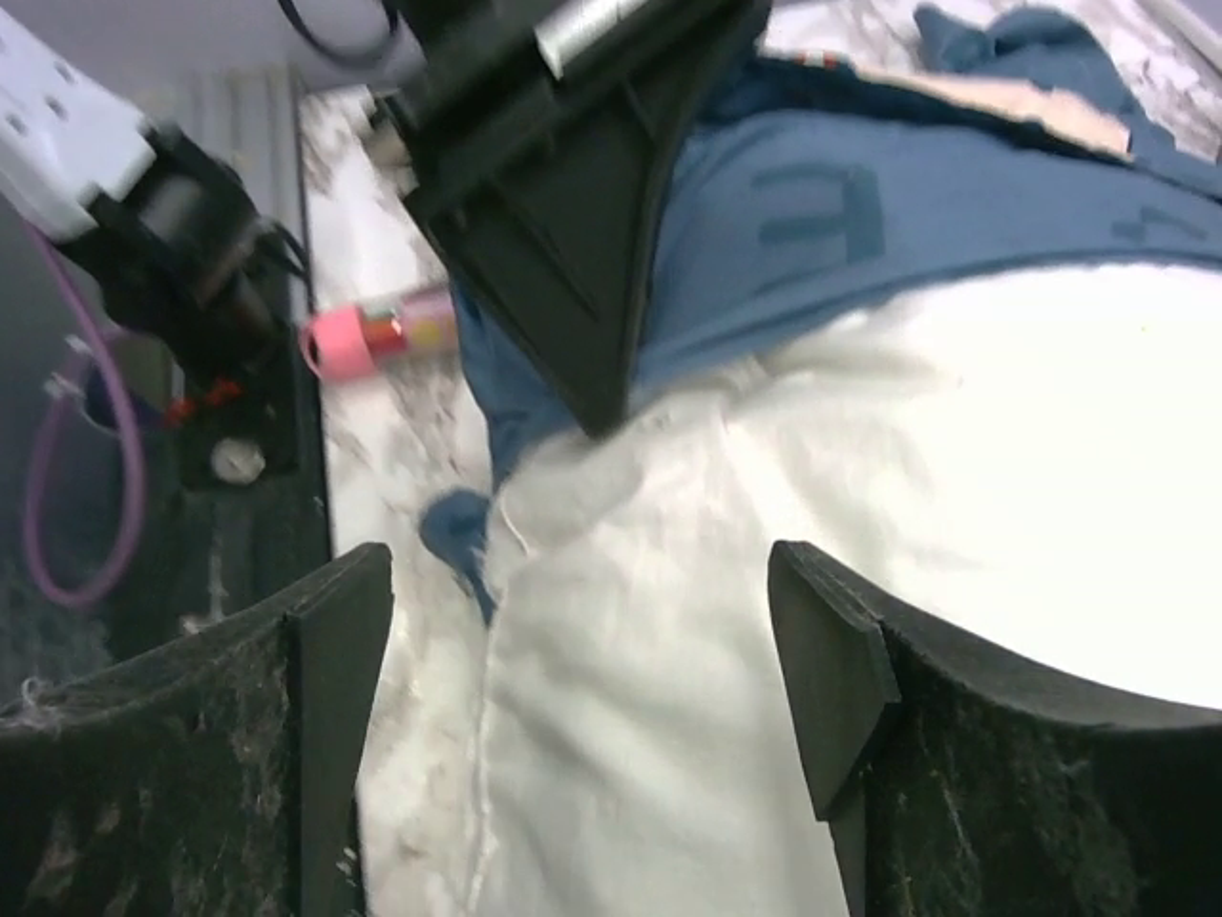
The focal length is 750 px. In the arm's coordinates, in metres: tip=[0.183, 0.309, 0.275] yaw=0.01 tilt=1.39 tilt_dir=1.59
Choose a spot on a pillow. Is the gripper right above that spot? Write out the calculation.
Pillow: pixel (955, 497)
Going straight down, the gripper lands at: (594, 645)
Offset right in the picture ≈ 0.092 m
Offset up in the picture ≈ 0.026 m
Picture right, in the arm's axes = (cos(yaw), sin(yaw)) = (cos(0.01), sin(0.01)) = (1.000, 0.010)
Picture up, in the arm's axes = (-sin(yaw), cos(yaw)) = (-0.010, 1.000)
Move = offset right × picture right + offset up × picture up = 0.092 × (1.000, 0.010) + 0.026 × (-0.010, 1.000) = (0.092, 0.027) m
Target = tip + move = (0.183, 0.309) + (0.092, 0.027) = (0.275, 0.336) m
Distance to move = √(0.092² + 0.027²) = 0.096 m
Lined up (within 0.02 m)? 0.096 ≥ 0.02, so no
